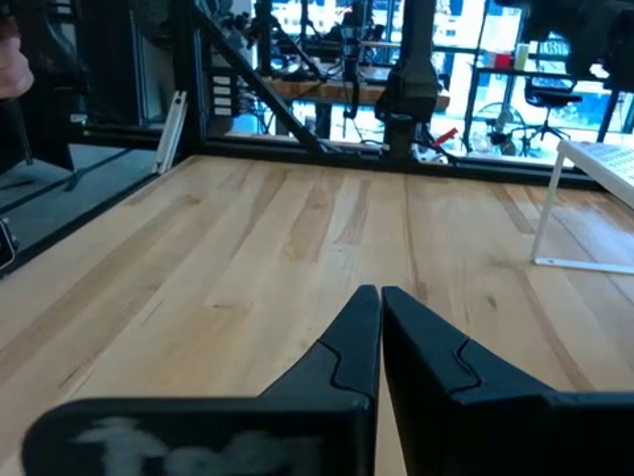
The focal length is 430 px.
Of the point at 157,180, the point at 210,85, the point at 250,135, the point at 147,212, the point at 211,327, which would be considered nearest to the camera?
the point at 211,327

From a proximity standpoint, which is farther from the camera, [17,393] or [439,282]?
[439,282]

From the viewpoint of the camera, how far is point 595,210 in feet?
1.990

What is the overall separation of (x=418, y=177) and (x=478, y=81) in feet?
7.943

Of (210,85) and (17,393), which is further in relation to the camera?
(210,85)

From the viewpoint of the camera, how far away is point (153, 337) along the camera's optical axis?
0.341 metres

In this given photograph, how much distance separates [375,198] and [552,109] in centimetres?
272.3

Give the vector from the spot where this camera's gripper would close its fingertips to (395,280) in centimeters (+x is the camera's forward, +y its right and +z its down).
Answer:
(31.6, 6.0, 2.4)

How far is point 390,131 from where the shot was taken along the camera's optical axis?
0.717 meters

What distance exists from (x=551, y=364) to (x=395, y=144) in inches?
18.98

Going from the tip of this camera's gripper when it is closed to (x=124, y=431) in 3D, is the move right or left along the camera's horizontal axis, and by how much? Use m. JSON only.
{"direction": "left", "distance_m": 0.034}

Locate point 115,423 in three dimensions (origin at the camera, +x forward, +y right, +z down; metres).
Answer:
(0.035, -0.016, 0.015)

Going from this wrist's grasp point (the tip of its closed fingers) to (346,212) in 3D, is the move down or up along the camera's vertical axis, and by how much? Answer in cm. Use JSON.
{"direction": "up", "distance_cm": 5.3}

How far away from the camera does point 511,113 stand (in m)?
2.781

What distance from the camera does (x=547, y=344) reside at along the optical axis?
0.341 m

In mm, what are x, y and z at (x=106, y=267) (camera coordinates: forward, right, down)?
(431, -204, 29)

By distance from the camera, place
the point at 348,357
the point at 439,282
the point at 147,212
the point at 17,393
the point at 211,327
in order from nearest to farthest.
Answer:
the point at 348,357, the point at 17,393, the point at 211,327, the point at 439,282, the point at 147,212

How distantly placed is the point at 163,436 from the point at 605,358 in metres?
0.388

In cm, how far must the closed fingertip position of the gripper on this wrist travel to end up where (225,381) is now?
22.5

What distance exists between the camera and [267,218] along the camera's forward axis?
0.545m

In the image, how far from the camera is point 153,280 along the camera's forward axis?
0.412 m

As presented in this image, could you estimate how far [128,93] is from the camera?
84.5cm

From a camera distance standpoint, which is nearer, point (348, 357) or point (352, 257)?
point (348, 357)

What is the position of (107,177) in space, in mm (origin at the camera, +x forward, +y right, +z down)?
(655, -308, -89)

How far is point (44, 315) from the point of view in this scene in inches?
14.27

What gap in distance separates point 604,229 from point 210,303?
0.512 m

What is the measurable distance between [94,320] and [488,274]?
0.369 metres
